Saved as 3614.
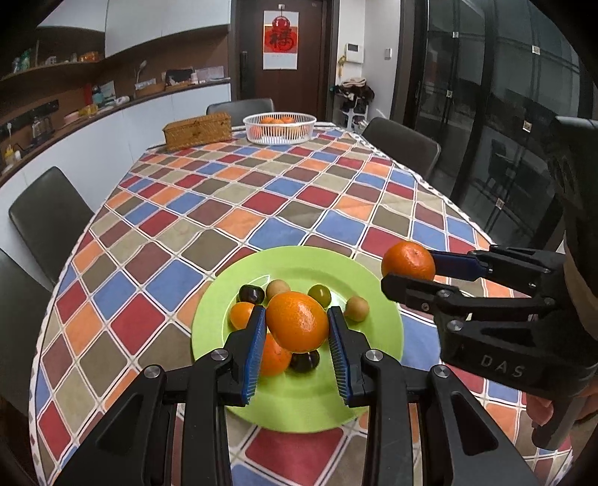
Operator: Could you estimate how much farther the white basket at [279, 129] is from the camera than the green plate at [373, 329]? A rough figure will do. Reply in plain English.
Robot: 0.46 m.
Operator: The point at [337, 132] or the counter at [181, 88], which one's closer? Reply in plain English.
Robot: I'd say the point at [337, 132].
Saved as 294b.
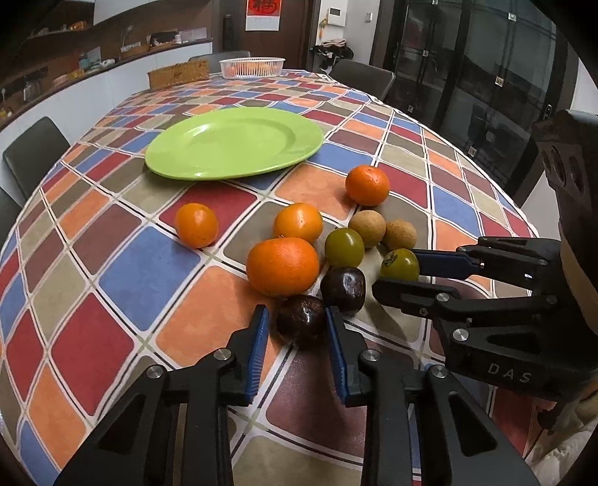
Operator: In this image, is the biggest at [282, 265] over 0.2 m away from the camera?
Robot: No.
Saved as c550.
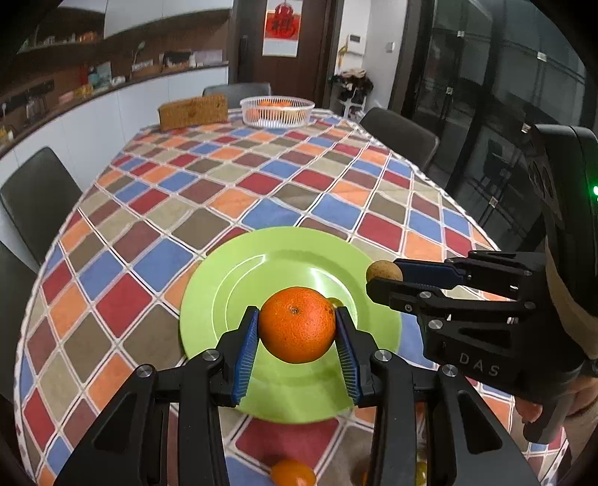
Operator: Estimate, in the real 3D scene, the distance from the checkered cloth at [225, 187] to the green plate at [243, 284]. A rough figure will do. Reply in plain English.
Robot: It comes to 0.22 m.
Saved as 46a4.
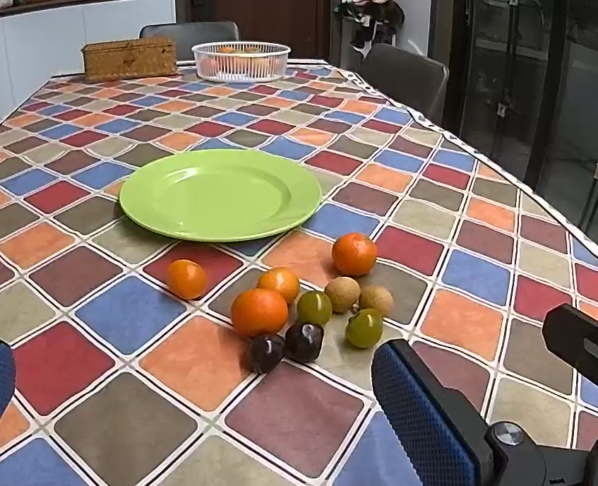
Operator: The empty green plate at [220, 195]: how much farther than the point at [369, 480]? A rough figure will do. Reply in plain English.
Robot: 0.26 m behind.
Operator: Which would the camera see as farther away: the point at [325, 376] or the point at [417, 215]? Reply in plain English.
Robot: I think the point at [417, 215].
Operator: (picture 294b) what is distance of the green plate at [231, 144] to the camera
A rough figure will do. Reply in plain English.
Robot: The green plate at [231, 144] sits about 0.25 m away.
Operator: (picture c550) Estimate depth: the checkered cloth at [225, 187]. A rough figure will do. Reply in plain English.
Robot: It's roughly 0.38 m from the lens.
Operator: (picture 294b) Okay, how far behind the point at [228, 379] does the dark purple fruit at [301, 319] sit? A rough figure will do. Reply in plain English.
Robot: Approximately 0.04 m.
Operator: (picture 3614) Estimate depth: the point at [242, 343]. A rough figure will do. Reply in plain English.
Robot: 0.08 m.
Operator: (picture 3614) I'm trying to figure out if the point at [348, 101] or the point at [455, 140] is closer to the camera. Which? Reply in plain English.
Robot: The point at [455, 140], it seems.
